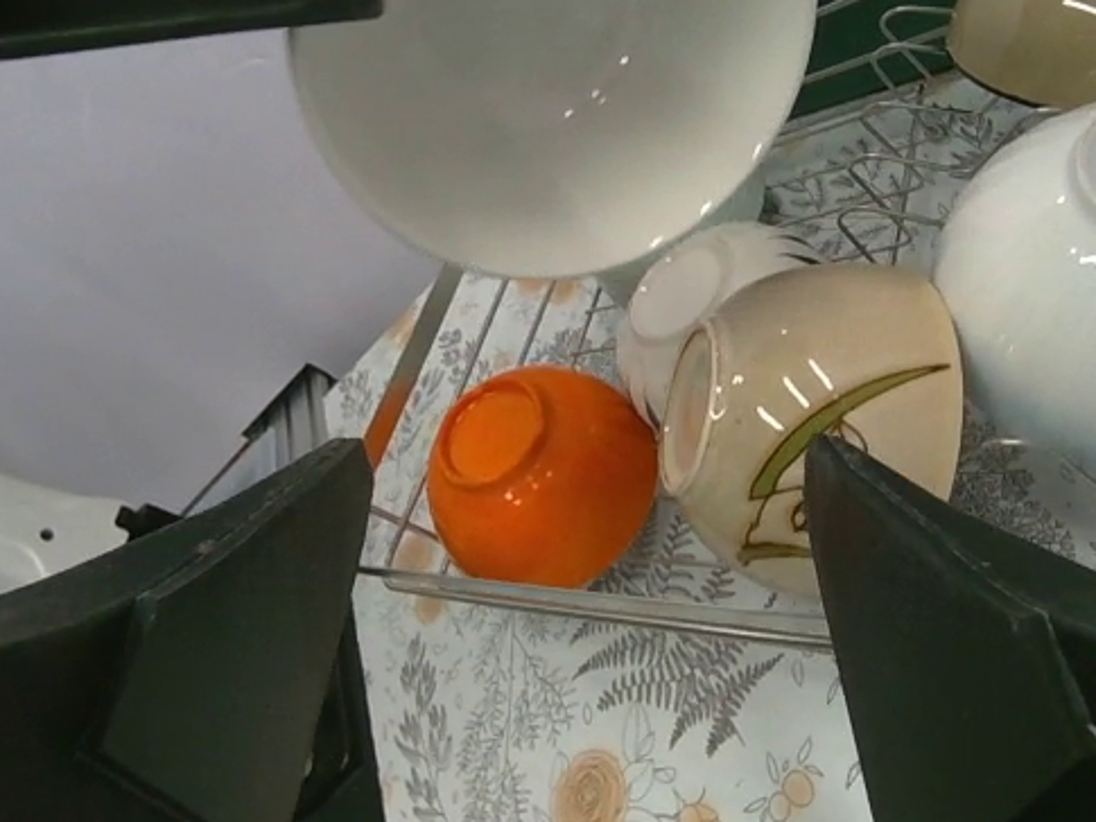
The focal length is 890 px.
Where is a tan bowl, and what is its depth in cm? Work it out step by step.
Position in the image: (841, 346)
Edges: (685, 516), (945, 314)
Apparent span = √((945 - 685)² + (516 - 314)²) = 329 px
Real span ≈ 9.9 cm
Distance = focal length × real span / apparent span = 890 × 9.9 / 329 = 26.8 cm
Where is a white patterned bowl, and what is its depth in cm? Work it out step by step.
Position in the image: (719, 260)
Edges: (622, 380), (774, 225)
Apparent span = √((774 - 622)² + (380 - 225)²) = 217 px
Real span ≈ 9.4 cm
Distance = focal length × real span / apparent span = 890 × 9.4 / 217 = 38.6 cm
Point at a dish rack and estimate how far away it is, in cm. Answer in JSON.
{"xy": [866, 177], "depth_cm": 46.6}
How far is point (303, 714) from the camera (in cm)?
11.7
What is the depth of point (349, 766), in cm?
48.3
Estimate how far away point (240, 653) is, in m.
0.097
